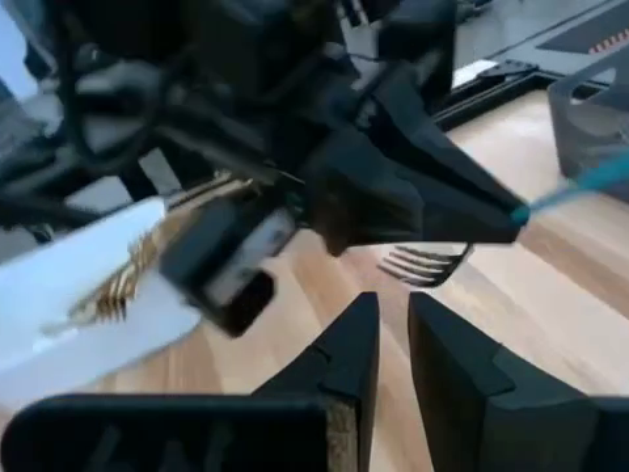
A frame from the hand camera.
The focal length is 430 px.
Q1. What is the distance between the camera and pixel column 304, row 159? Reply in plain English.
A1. The camera sees pixel column 304, row 159 at a depth of 6.7 in.

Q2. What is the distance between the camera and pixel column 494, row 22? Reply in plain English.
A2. The camera sees pixel column 494, row 22 at a depth of 144.5 in.

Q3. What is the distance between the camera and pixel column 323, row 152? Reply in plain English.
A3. The camera sees pixel column 323, row 152 at a depth of 6.2 in.

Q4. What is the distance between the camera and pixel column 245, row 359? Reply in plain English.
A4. The camera sees pixel column 245, row 359 at a depth of 13.6 in.

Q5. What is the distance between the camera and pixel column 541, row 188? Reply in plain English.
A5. The camera sees pixel column 541, row 188 at a depth of 15.2 in.

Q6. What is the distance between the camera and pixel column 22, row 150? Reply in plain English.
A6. The camera sees pixel column 22, row 150 at a depth of 31.9 in.

